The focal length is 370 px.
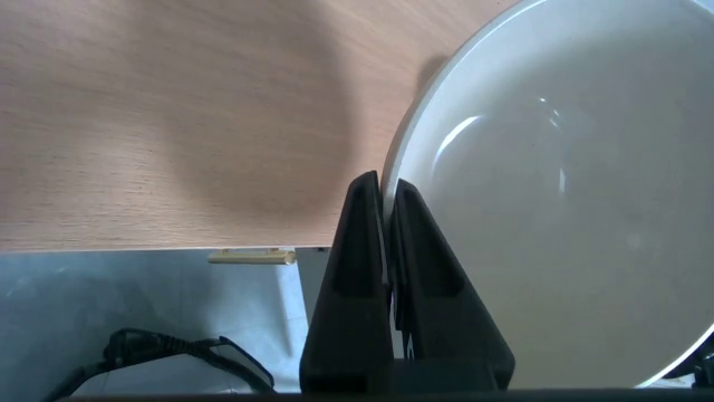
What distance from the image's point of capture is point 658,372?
0.159m

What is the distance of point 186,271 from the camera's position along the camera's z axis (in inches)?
33.66

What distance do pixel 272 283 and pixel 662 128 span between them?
0.972 meters

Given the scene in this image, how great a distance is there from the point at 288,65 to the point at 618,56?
0.146 m

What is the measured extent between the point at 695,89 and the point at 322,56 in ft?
0.538

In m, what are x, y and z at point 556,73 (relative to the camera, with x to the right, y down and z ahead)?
(0.092, -0.061, 0.167)

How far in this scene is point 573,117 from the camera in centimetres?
18.0

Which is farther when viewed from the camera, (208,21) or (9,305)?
(9,305)

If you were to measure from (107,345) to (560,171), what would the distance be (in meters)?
0.870

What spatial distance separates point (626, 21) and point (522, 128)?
0.057 meters

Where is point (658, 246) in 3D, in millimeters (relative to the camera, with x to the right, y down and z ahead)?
(151, 20, 180)

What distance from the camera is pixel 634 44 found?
0.154 metres

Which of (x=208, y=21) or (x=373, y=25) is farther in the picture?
(x=373, y=25)

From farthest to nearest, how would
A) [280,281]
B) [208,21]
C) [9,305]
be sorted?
[280,281] > [9,305] > [208,21]

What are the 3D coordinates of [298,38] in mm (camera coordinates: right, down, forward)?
(-26, -75, 163)

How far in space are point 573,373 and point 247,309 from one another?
915 mm

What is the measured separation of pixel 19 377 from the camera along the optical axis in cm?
64.2

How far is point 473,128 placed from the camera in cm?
17.5

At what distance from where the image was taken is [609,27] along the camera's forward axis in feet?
0.494

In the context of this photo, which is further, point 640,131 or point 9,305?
point 9,305

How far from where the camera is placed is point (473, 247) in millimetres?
184

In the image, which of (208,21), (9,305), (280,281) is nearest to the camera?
(208,21)

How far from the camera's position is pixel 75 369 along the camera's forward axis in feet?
2.277
